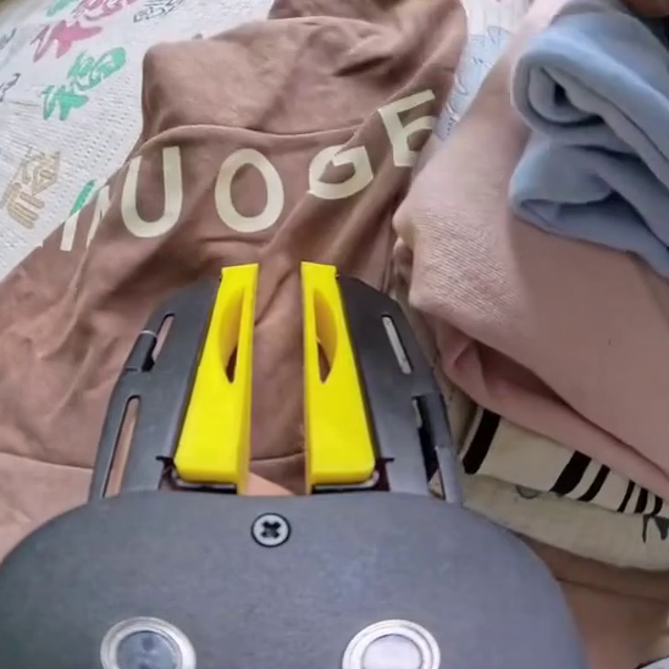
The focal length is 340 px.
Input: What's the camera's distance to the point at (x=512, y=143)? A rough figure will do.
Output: approximately 0.12 metres
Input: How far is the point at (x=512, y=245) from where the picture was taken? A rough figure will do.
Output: approximately 0.12 metres
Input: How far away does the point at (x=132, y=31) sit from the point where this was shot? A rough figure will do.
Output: approximately 0.23 metres
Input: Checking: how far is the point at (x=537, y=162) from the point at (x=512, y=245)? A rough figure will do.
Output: approximately 0.03 metres
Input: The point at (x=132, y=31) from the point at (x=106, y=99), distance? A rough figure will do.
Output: approximately 0.13 metres
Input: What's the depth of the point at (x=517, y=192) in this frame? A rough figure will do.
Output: approximately 0.11 metres
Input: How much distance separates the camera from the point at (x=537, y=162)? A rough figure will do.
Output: approximately 0.10 metres
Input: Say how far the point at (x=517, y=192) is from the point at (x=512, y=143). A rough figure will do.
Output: approximately 0.03 metres
